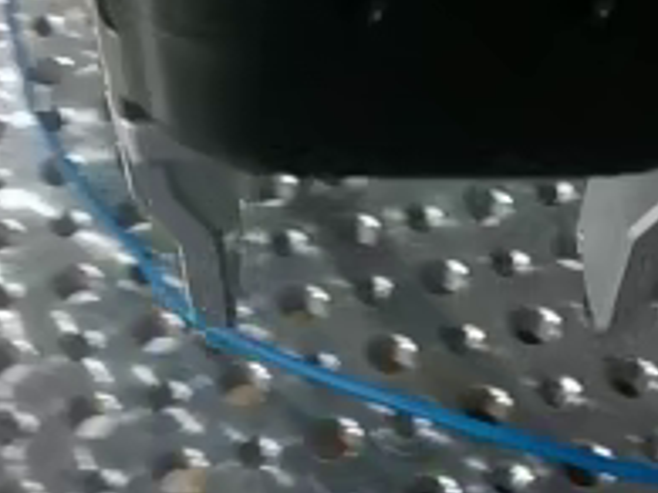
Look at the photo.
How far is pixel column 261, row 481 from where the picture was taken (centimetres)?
It's 18.1 centimetres away.
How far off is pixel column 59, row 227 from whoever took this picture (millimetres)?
Pixel column 59, row 227 sits about 211 millimetres away.
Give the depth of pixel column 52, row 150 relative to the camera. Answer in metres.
It's 0.222 metres away.
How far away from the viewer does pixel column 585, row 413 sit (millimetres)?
Pixel column 585, row 413 sits about 185 millimetres away.
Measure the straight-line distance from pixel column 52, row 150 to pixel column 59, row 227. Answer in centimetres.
About 2.0 centimetres apart.
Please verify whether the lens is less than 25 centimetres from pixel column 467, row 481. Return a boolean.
True
